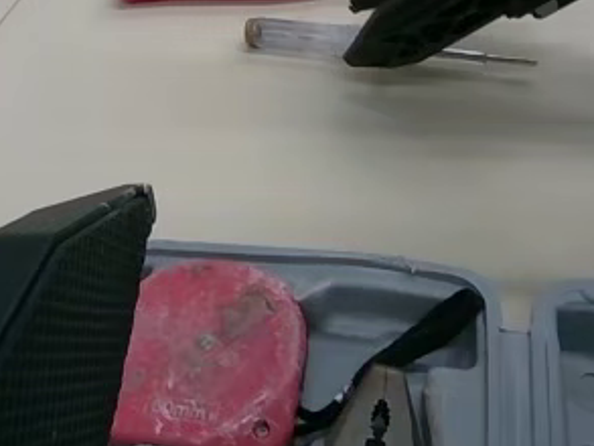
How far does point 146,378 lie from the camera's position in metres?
0.228

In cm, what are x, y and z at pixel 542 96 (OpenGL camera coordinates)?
(10.0, 5.2, -32.2)

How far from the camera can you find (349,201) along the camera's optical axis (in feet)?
0.968

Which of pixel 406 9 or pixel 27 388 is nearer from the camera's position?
pixel 27 388

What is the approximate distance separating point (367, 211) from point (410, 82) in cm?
7.6

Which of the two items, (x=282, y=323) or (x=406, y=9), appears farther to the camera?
(x=406, y=9)

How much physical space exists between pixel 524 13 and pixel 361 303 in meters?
0.132

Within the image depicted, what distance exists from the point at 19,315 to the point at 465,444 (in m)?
0.163

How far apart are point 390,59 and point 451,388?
159mm

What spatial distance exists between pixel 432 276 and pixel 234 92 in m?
0.147

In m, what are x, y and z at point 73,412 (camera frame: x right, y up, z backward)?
(-0.021, -0.018, -0.080)

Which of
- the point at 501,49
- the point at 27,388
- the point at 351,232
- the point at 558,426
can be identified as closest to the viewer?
the point at 27,388

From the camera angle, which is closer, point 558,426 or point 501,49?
point 558,426

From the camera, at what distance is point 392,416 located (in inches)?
8.54

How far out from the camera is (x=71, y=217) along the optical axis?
0.084m

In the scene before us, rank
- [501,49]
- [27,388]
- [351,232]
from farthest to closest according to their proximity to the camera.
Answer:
[501,49]
[351,232]
[27,388]

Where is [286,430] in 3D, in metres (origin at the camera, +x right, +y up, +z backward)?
(-0.003, -0.054, -0.217)

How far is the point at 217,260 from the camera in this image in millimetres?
259

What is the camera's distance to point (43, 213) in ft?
0.285

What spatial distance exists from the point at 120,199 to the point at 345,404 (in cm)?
13.9

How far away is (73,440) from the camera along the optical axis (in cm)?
8.0

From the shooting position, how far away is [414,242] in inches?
10.98

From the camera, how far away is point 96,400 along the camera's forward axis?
0.086 m
